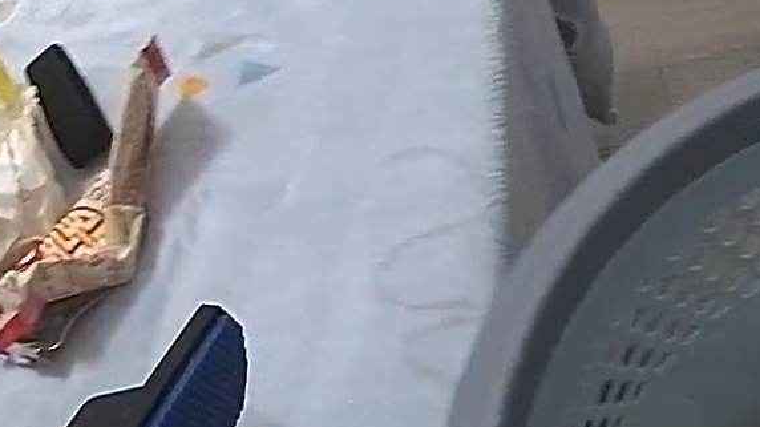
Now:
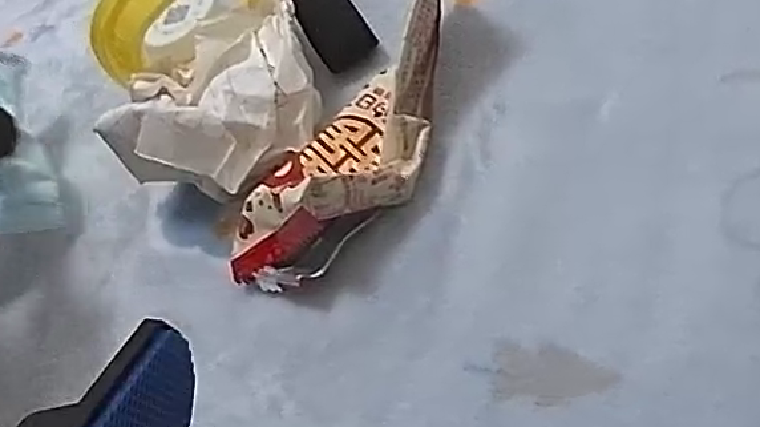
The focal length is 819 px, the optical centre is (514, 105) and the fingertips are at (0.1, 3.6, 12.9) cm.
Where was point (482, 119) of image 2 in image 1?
[191, 203]
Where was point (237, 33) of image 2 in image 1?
out of view
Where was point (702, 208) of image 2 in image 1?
[362, 274]
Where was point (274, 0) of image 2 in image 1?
[23, 104]
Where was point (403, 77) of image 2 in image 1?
[119, 171]
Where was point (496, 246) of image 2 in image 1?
[194, 316]
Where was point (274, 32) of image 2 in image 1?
[20, 135]
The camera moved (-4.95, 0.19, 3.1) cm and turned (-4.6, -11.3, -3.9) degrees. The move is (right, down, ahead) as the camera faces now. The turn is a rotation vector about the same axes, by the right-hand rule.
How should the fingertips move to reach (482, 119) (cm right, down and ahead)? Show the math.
Match in image 1: (191, 203)
Lens distortion: too large to triangulate
Depth by eye: about 25.5 cm
Right of the camera = (x - centre x) * depth / focal length = (482 - 514) * 25.5 / 819 = -1.0 cm
Down from the camera = (y - centre y) * depth / focal length = (119 - 105) * 25.5 / 819 = 0.4 cm
From the fingertips = (right, down, depth) - fingertips = (-1.0, 0.4, 25.5) - (0.1, 3.6, 12.9) = (-1.1, -3.2, 12.6) cm
Is that point where the fingertips would close? no
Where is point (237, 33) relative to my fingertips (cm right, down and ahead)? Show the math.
Match in image 1: out of view, so can't triangulate
Depth by eye: about 27.1 cm
Right of the camera: about -9.6 cm
Down from the camera: about -2.5 cm
From the fingertips = (right, down, depth) - fingertips = (-9.6, -2.5, 27.1) - (0.1, 3.6, 12.9) = (-9.7, -6.1, 14.2) cm
Is that point where the fingertips would close? no
